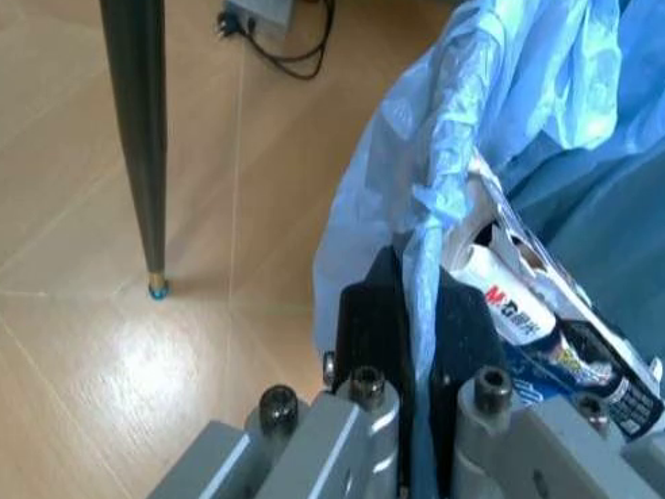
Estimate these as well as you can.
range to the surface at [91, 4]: 0.899 m.
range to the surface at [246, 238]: 0.866 m.
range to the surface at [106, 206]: 0.825 m.
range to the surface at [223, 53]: 0.941 m.
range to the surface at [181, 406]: 0.778 m.
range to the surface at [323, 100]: 0.967 m.
